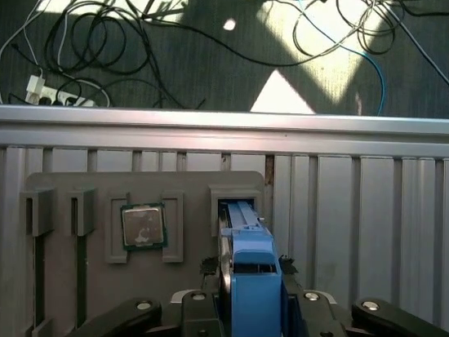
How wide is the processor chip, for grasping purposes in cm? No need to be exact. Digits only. 4
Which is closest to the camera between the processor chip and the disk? disk
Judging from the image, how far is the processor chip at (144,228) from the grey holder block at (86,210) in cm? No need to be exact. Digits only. 5
